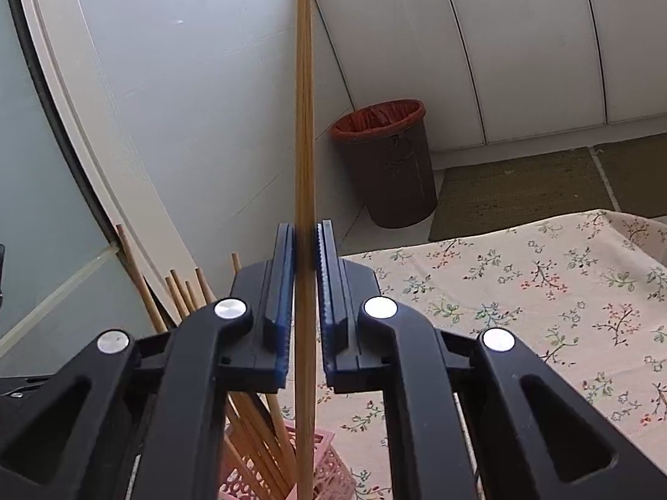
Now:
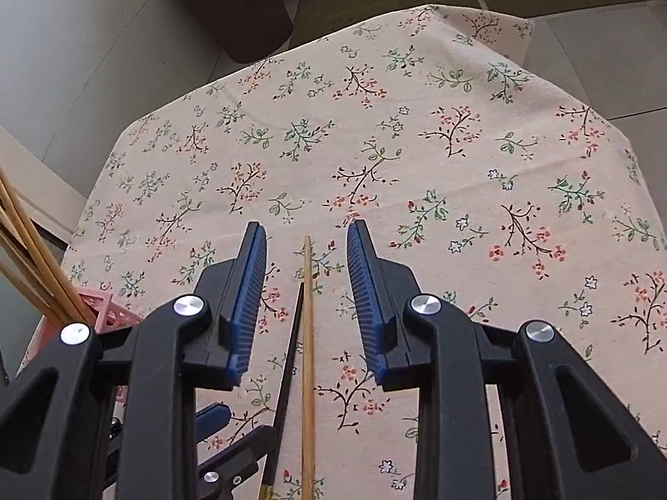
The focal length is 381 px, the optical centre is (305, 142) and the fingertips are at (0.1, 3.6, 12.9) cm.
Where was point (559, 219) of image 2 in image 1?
out of view
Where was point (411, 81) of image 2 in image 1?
[587, 279]
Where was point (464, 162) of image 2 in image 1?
[626, 350]
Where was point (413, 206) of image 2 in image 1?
[586, 385]
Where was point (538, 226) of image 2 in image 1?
out of view
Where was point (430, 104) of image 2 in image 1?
[602, 301]
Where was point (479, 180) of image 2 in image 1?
[637, 364]
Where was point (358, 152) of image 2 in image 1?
[542, 337]
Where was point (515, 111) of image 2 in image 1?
[665, 308]
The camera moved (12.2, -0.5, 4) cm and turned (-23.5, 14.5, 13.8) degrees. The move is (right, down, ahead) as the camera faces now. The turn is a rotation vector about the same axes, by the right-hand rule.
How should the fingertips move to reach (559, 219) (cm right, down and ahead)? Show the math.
Same point in image 1: out of view, so can't triangulate
Depth by eye ≈ 21.6 cm
Right of the camera ≈ 17.5 cm
Down from the camera ≈ 5.3 cm
From the fingertips = (right, down, depth) - fingertips = (17.5, 5.3, 21.6) - (0.1, 3.6, 12.9) = (17.4, 1.7, 8.7) cm
Would the fingertips close on that exact spot? no
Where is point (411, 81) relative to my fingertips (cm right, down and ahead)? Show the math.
Same point in image 1: (587, 279)
Lens distortion: too large to triangulate
Depth by eye ≈ 35.2 cm
Right of the camera ≈ 10.2 cm
Down from the camera ≈ -5.9 cm
From the fingertips = (right, down, depth) - fingertips = (10.2, -5.9, 35.2) - (0.1, 3.6, 12.9) = (10.1, -9.5, 22.3) cm
Would the fingertips close on that exact spot? no
